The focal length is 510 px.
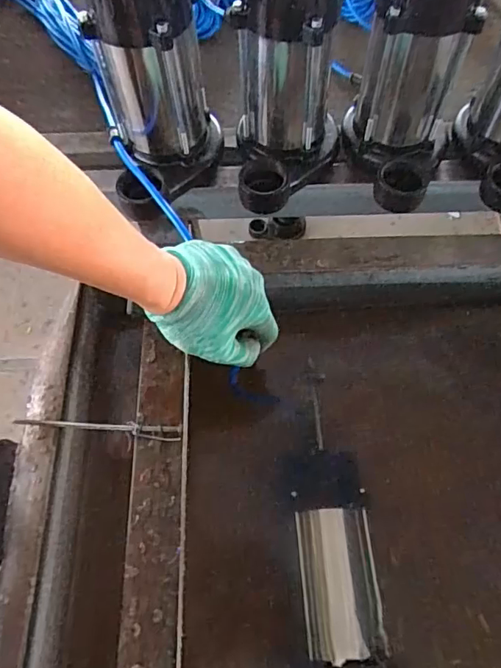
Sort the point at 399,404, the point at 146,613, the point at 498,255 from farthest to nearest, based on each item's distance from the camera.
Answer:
the point at 399,404
the point at 498,255
the point at 146,613

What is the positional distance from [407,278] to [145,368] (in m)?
0.301

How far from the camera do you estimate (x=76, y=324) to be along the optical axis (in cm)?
50.2

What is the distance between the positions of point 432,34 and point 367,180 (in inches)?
6.91

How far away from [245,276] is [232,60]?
45.0 cm

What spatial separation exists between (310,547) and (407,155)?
439 mm

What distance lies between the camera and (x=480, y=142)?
568 mm

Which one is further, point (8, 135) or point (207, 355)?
point (207, 355)

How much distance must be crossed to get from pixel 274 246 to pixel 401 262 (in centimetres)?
14.0

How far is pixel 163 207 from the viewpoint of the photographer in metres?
0.522

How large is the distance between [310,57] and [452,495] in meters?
0.482

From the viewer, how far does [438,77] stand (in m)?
0.487

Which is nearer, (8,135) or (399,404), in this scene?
(8,135)

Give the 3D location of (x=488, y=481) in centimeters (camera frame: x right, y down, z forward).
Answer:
(25.8, 15.9, 56.0)

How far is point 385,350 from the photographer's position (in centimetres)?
61.7

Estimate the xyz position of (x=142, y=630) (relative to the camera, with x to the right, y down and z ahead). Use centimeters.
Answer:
(-8.1, 22.2, 40.4)

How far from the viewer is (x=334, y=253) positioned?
54.6 centimetres

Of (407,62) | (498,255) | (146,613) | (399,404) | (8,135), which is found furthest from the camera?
(399,404)

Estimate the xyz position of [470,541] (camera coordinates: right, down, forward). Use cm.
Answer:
(23.5, 22.0, 55.7)

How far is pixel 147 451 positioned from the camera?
0.460m

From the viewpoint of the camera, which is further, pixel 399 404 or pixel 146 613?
pixel 399 404

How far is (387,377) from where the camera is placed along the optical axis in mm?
614

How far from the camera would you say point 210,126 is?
23.63 inches
